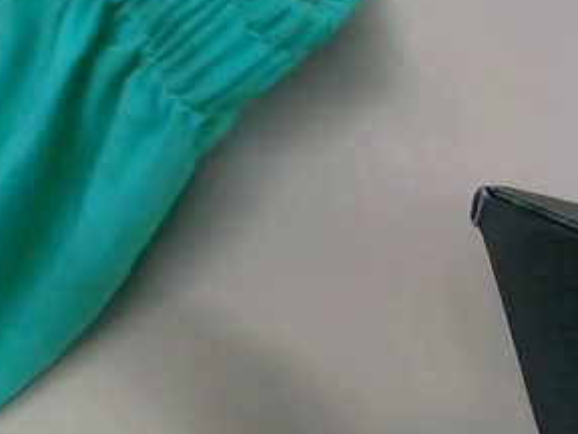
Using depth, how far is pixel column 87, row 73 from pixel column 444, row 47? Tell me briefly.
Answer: The distance separating pixel column 87, row 73 and pixel column 444, row 47 is roughly 67 mm.
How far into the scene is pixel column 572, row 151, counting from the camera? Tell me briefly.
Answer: Pixel column 572, row 151 appears at a camera distance of 105 mm.
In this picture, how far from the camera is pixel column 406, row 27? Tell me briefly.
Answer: Looking through the camera, pixel column 406, row 27 is about 119 mm away.
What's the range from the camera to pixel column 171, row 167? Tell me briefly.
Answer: In this image, the depth of pixel column 171, row 167 is roughly 138 mm.
